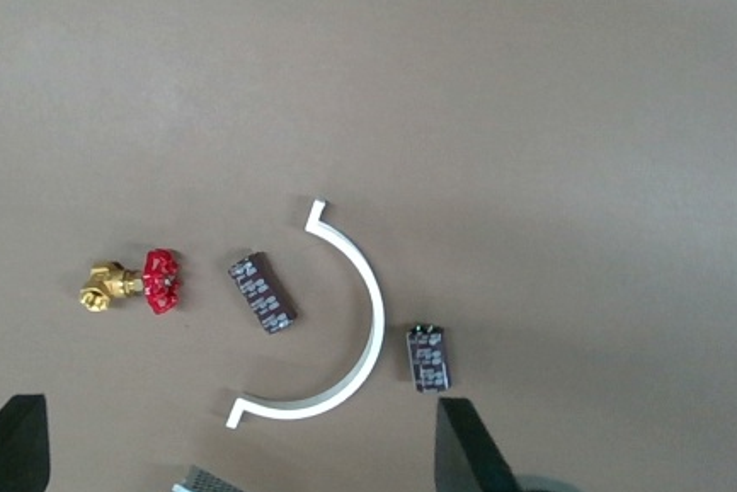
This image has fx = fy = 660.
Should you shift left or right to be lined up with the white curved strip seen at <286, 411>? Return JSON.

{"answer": "right"}

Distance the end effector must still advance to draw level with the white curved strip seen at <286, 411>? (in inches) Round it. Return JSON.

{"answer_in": 14}

